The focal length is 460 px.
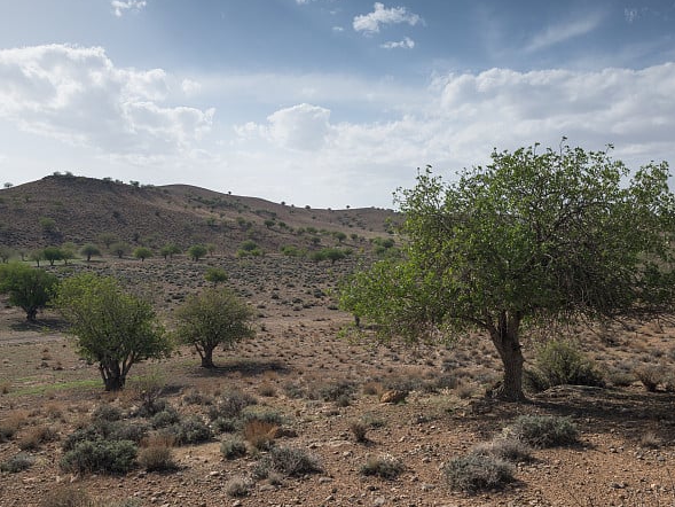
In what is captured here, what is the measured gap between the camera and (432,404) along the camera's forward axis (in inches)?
595

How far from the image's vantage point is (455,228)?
472 inches

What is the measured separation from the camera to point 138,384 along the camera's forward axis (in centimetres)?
2108

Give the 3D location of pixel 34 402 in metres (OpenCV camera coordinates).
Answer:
(-14.26, 7.01, 20.69)

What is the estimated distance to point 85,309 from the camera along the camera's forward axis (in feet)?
75.8

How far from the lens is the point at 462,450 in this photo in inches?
401

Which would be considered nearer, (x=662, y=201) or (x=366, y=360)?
(x=662, y=201)

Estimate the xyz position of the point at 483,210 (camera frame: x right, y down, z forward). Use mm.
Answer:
(3884, -1136, 12608)

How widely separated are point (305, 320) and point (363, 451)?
38565 mm

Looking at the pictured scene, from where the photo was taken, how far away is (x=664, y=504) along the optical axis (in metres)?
6.98

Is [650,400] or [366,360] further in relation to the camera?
[366,360]

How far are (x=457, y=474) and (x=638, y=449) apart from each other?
12.8 ft

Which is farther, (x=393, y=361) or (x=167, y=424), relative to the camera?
(x=393, y=361)

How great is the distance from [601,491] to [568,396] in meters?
7.80

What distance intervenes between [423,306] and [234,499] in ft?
21.9

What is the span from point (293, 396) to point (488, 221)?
10897 mm

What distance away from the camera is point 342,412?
14.9m

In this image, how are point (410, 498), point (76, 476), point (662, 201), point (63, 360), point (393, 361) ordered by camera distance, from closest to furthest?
point (410, 498) < point (76, 476) < point (662, 201) < point (393, 361) < point (63, 360)

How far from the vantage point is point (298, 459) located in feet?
31.3

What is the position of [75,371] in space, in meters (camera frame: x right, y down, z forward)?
(-18.32, 8.22, 30.86)

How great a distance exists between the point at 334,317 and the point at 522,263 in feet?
133

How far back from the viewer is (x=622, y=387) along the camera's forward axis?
16.7 metres

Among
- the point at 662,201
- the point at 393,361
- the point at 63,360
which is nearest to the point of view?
the point at 662,201
